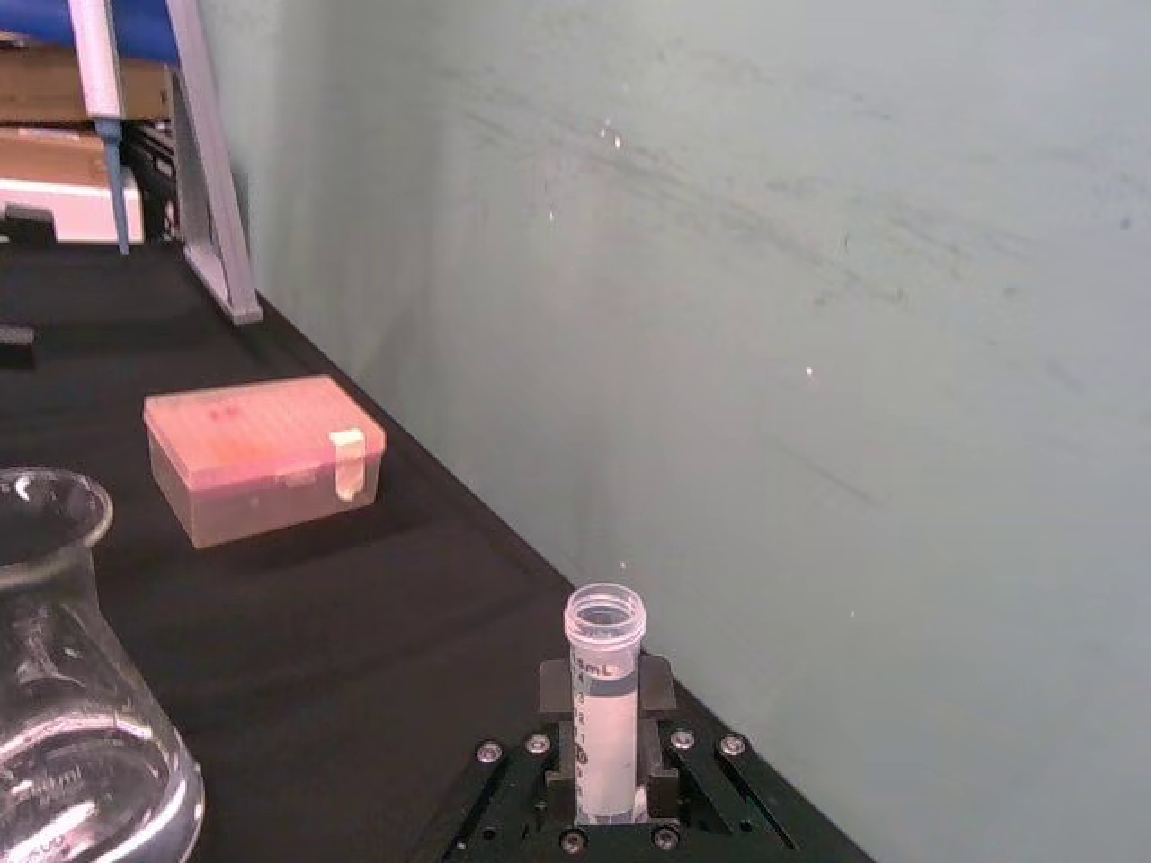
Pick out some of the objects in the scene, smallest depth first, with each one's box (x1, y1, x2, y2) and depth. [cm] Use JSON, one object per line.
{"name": "glass flask", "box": [0, 467, 203, 863], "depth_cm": 21.3}
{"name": "pink plastic box", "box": [144, 376, 387, 548], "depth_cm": 38.7}
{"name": "white pipette", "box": [68, 0, 129, 255], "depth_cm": 49.3}
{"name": "cardboard box", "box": [0, 128, 108, 187], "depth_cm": 147.0}
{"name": "cardboard box", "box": [0, 47, 171, 124], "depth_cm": 150.7}

